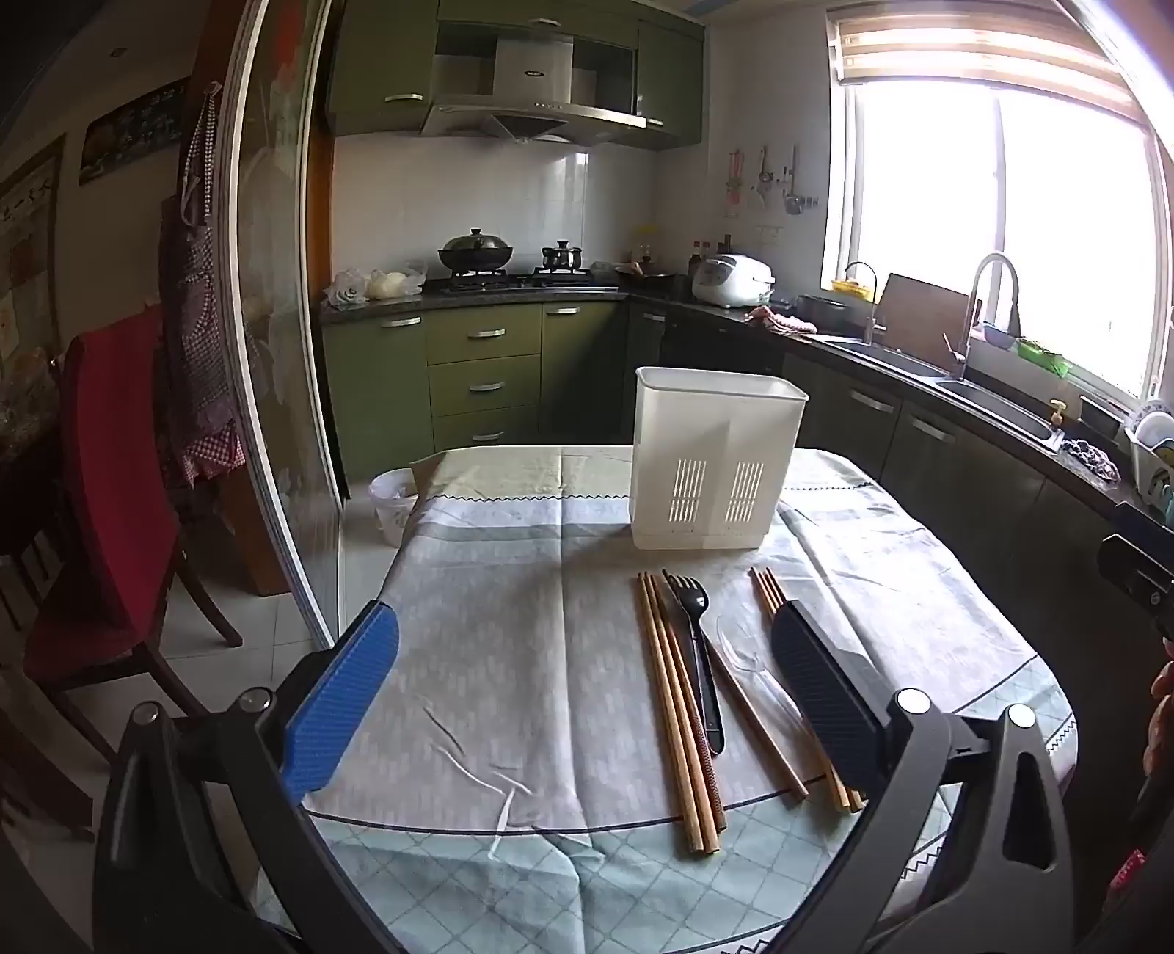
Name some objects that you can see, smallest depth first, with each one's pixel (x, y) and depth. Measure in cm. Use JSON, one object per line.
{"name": "wooden chopstick", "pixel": [690, 820], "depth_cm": 19.2}
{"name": "wooden chopstick", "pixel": [701, 805], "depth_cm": 20.1}
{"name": "black plastic fork", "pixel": [693, 598], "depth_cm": 34.4}
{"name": "white plastic container", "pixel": [712, 452], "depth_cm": 36.6}
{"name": "wooden chopstick", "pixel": [770, 591], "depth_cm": 36.6}
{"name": "wooden cutting board", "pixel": [915, 314], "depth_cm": 116.4}
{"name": "white rice cooker", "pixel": [723, 280], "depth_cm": 153.0}
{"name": "white trash bin", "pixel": [392, 494], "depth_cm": 156.1}
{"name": "black wok with lid", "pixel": [476, 251], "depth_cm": 164.0}
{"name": "small black pot", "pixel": [561, 257], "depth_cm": 190.0}

